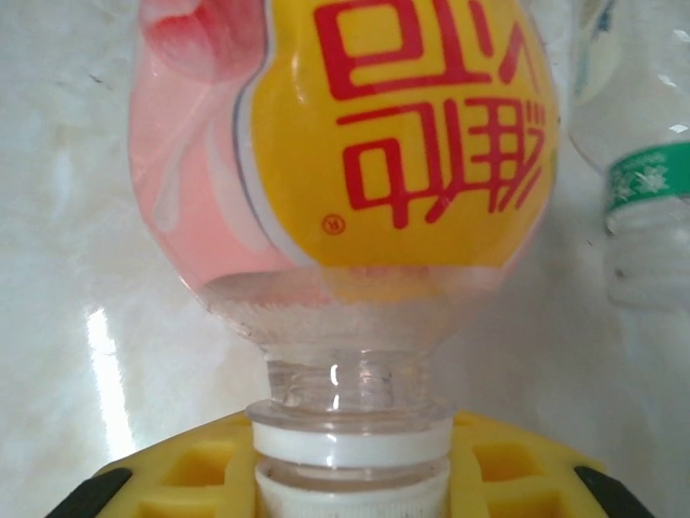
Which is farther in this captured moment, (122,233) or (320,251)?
(122,233)

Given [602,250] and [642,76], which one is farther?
[602,250]

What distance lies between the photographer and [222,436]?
2.87 inches

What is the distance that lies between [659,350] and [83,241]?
219 mm

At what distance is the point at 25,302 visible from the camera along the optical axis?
5.88 inches

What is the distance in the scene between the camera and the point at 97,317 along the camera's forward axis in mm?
149

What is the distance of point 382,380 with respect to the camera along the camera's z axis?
67mm

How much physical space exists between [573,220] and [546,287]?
0.032 meters

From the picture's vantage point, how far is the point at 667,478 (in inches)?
5.68

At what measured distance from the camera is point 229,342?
0.149m

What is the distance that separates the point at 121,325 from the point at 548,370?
0.154 metres

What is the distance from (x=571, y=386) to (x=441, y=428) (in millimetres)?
110

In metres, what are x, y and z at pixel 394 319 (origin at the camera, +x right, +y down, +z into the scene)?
(0.008, 0.009, 0.066)

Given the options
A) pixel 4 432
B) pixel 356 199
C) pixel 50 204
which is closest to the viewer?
pixel 356 199

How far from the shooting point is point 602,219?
171 mm

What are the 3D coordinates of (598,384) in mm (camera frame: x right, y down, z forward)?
(92, 44, 152)

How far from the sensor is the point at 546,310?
15.9 cm
